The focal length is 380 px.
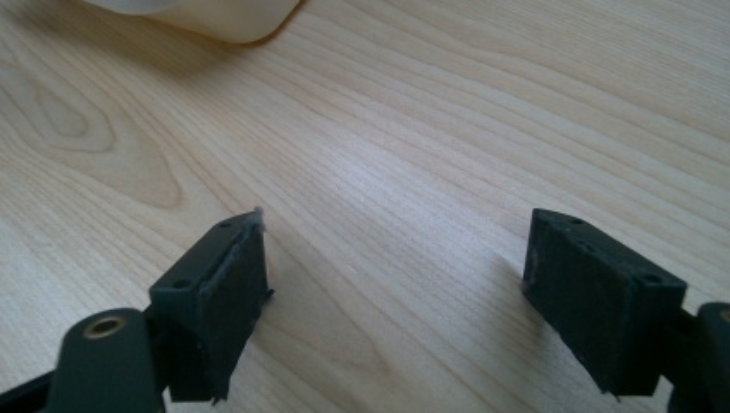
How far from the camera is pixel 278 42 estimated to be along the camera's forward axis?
162mm

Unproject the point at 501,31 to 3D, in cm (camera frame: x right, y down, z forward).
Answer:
(6.2, -7.9, 16.9)

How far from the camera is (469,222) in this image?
0.123 m

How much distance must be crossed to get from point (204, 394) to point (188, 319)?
1.5cm

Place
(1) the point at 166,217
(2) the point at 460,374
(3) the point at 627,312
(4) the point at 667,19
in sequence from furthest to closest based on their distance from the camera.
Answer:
(4) the point at 667,19, (1) the point at 166,217, (2) the point at 460,374, (3) the point at 627,312

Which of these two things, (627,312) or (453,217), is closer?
(627,312)

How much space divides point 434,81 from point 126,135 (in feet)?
0.395

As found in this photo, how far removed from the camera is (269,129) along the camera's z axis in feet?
0.457

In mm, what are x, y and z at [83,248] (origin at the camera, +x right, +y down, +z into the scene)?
(-89, 13, 118)

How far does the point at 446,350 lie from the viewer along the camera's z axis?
0.105 metres

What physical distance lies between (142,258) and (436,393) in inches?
3.81

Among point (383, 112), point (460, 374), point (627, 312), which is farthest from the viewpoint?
point (383, 112)

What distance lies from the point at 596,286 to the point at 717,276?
8.1 centimetres

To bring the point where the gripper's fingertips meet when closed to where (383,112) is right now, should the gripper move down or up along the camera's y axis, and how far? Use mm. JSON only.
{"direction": "up", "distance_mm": 42}

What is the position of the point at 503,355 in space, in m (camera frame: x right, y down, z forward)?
(0.039, 0.042, 0.104)

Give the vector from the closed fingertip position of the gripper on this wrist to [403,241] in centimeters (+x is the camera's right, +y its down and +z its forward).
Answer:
(0.4, 0.5, 0.7)

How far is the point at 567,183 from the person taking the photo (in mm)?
131

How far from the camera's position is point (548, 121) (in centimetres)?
14.4

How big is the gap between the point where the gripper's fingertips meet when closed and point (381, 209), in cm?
1.4

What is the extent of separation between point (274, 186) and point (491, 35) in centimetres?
11.9

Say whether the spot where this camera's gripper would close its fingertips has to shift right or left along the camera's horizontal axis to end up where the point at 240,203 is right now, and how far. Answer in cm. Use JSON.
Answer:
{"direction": "left", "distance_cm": 5.0}

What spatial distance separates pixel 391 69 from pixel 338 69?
0.072 feet

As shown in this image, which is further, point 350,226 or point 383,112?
point 383,112

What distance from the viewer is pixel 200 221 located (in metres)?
0.123

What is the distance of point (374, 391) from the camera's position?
100 mm

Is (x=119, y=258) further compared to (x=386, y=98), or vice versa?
(x=386, y=98)

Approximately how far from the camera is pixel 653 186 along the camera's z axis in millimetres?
130
